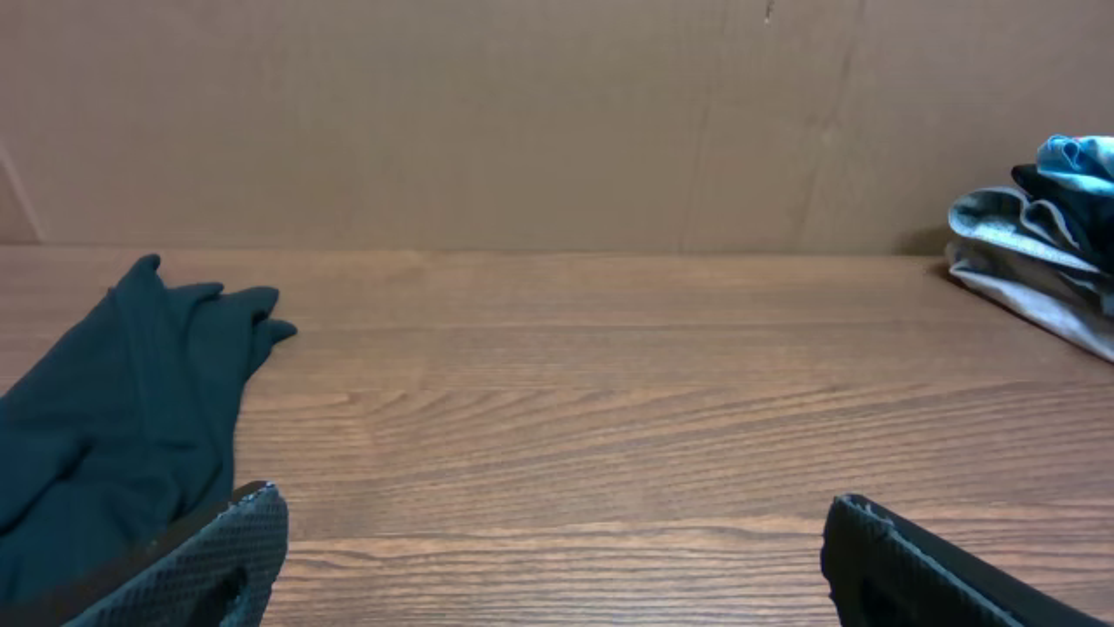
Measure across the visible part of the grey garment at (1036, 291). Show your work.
Physical span ≈ 5.0 cm
Edges: (1024, 315), (1049, 268)
Span in pixels = sqrt((1049 - 1024)^2 + (315 - 268)^2) = 53 px
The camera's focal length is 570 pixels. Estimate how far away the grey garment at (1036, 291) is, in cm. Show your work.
Depth = focal length * physical span / span in pixels = 570 * 5.0 / 53 = 53.8 cm
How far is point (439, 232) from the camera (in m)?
0.598
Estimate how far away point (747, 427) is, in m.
0.383
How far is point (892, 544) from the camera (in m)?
0.077
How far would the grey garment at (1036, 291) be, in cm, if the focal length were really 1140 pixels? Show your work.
Depth = focal length * physical span / span in pixels = 1140 * 5.0 / 53 = 107.5 cm
